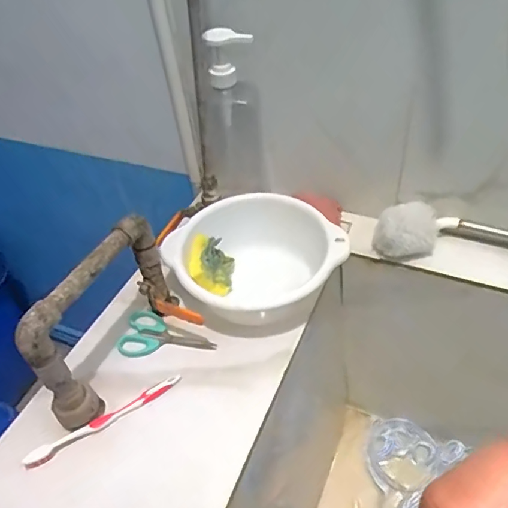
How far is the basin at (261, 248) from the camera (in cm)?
63.9
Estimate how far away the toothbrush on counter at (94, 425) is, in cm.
53.1
